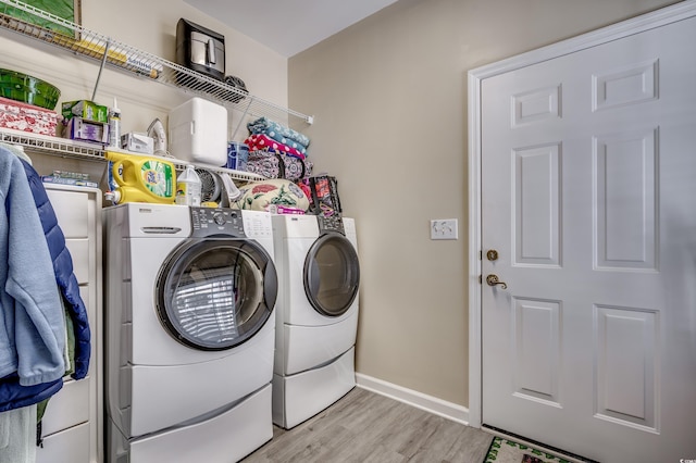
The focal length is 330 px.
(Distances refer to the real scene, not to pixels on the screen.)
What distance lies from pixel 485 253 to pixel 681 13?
4.30 ft

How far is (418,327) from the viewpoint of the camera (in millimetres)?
2092

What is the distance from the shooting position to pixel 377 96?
230cm

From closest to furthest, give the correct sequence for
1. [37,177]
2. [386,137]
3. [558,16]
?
1. [37,177]
2. [558,16]
3. [386,137]

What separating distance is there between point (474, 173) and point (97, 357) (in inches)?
80.8

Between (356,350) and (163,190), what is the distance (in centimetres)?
167

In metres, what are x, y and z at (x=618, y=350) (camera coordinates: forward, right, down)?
(1.50, 1.25, 0.55)

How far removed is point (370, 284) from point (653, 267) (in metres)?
1.50

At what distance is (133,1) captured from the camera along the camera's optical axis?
1949 millimetres

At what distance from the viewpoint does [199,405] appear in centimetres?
141

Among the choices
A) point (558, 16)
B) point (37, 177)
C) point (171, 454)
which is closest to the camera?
point (37, 177)

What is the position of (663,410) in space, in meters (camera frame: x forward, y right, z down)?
(1.41, 1.36, 0.77)

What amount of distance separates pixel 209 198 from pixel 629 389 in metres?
2.30

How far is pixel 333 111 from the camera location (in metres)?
2.54

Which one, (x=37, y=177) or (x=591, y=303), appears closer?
(x=37, y=177)

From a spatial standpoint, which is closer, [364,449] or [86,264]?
[86,264]

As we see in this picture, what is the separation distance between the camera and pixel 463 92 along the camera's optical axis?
192cm

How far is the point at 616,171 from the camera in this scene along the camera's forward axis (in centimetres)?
151

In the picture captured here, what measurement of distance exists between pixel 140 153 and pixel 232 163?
603 mm

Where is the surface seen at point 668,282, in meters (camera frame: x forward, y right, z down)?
(1.40, 1.37, 0.22)

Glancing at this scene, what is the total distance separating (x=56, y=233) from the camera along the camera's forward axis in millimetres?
1081

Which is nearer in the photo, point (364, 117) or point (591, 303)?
point (591, 303)

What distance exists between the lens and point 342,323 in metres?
2.11
